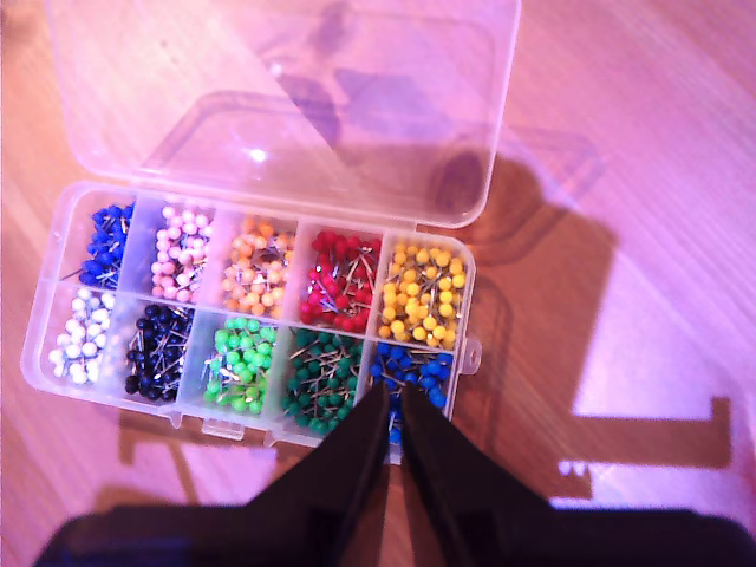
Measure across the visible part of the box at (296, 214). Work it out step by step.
Actual span ≈ 13.4 cm
Edges: (60, 197), (460, 226)
Span in the image = √((460 - 60)² + (226 - 197)²) = 401 px
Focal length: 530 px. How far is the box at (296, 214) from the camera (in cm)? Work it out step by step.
Depth = focal length · actual span / span in the image = 530 · 13.4 / 401 = 17.7 cm
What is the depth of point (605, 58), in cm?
16.6
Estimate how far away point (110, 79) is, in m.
0.185
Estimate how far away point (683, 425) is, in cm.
15.4
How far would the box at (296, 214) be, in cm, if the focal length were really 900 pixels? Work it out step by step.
Depth = focal length · actual span / span in the image = 900 · 13.4 / 401 = 30.1 cm
